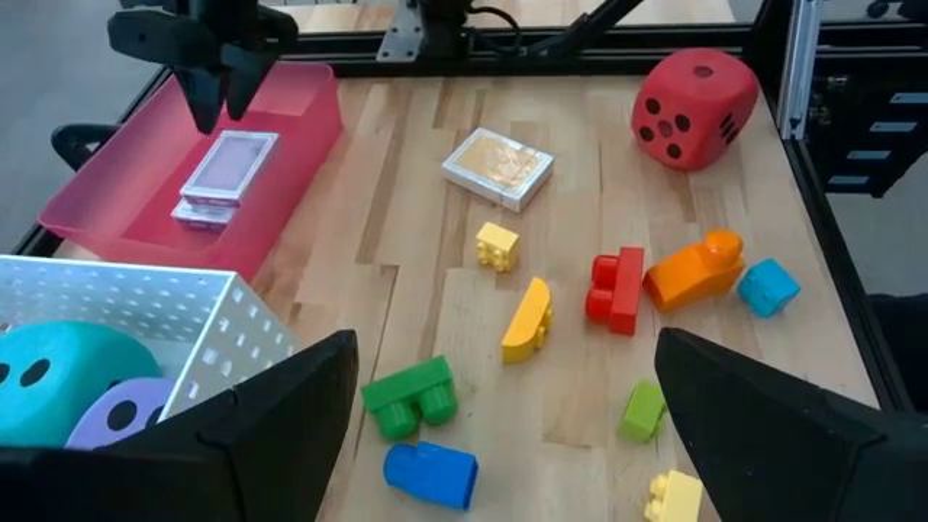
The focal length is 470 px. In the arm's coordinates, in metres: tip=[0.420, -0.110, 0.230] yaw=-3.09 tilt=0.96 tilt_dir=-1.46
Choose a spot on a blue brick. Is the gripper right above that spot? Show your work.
Blue brick: at (769, 287)
Going straight down, the gripper lands at: (512, 505)
Error right in the image ≈ 0.197 m
Error up in the image ≈ 0.140 m
Image right, in the arm's axes = (cos(yaw), sin(yaw)) = (cos(-3.09), sin(-3.09)) = (-0.999, -0.052)
Image up, in the arm's axes = (-sin(yaw), cos(yaw)) = (0.052, -0.999)
Move = error right × image right + error up × image up = 0.197 × (-0.999, -0.052) + 0.140 × (0.052, -0.999) = (-0.190, -0.150) m
New position = tip + move = (0.420, -0.110) + (-0.190, -0.150) = (0.230, -0.260) m
Distance to move = √((-0.190)² + (-0.150)²) = 0.242 m
Lined up (within 0.02 m)? 0.242 ≥ 0.02, so no
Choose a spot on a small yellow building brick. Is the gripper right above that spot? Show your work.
Small yellow building brick: at (498, 241)
Going straight down, the gripper lands at: (512, 505)
Error right in the image ≈ -0.003 m
Error up in the image ≈ 0.194 m
Image right, in the arm's axes = (cos(yaw), sin(yaw)) = (cos(-3.09), sin(-3.09)) = (-0.999, -0.052)
Image up, in the arm's axes = (-sin(yaw), cos(yaw)) = (0.052, -0.999)
Move = error right × image right + error up × image up = -0.003 × (-0.999, -0.052) + 0.194 × (0.052, -0.999) = (0.013, -0.194) m
New position = tip + move = (0.420, -0.110) + (0.013, -0.194) = (0.433, -0.304) m
Distance to move = √(0.013² + (-0.194)²) = 0.194 m
Lined up (within 0.02 m)? 0.194 ≥ 0.02, so no
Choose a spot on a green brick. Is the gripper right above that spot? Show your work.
Green brick: at (411, 393)
Going straight down, the gripper lands at: (512, 505)
Error right in the image ≈ -0.068 m
Error up in the image ≈ 0.067 m
Image right, in the arm's axes = (cos(yaw), sin(yaw)) = (cos(-3.09), sin(-3.09)) = (-0.999, -0.052)
Image up, in the arm's axes = (-sin(yaw), cos(yaw)) = (0.052, -0.999)
Move = error right × image right + error up × image up = -0.068 × (-0.999, -0.052) + 0.067 × (0.052, -0.999) = (0.071, -0.063) m
New position = tip + move = (0.420, -0.110) + (0.071, -0.063) = (0.491, -0.173) m
Distance to move = √(0.071² + (-0.063)²) = 0.095 m
Lined up (within 0.02 m)? 0.095 ≥ 0.02, so no
